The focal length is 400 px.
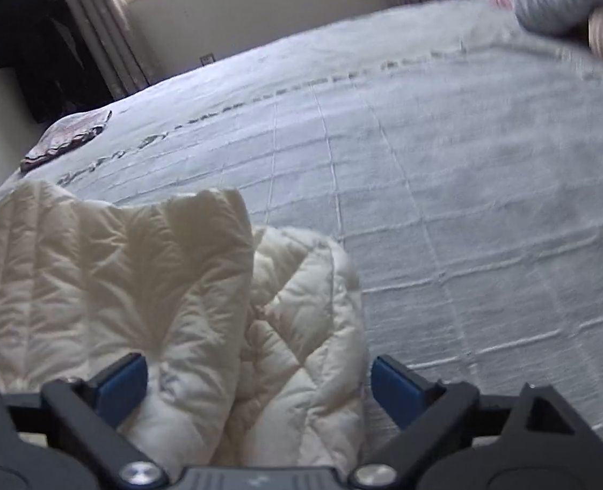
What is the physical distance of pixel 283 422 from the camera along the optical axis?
0.474 ft

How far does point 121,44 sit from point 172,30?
325mm

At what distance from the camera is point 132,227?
8.42 inches

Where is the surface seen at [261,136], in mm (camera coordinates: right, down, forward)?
(-58, -166, 595)

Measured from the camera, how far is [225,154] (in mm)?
581

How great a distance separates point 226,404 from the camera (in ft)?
0.480

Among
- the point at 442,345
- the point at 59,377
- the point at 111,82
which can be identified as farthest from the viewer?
the point at 111,82

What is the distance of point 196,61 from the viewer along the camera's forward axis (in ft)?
7.338

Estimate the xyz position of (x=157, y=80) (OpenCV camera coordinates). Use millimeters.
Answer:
(-850, -1017, 2171)

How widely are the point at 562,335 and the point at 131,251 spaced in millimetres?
271

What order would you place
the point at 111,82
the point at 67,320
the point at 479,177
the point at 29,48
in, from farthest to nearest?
the point at 111,82, the point at 29,48, the point at 479,177, the point at 67,320

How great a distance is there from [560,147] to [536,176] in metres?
0.071

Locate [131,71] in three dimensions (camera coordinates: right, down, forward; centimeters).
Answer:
(-99.0, -106.4, 209.1)

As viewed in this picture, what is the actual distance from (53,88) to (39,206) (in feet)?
7.497

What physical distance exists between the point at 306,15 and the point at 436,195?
218.7cm

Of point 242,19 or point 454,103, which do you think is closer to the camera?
point 454,103

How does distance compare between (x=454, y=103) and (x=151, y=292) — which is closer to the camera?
(x=151, y=292)

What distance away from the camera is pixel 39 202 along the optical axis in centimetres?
23.6

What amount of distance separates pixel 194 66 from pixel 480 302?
2430 millimetres

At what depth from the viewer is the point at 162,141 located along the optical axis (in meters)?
0.743

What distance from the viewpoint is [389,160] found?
43.9 cm

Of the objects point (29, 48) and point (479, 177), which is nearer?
point (479, 177)

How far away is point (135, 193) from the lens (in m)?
0.583
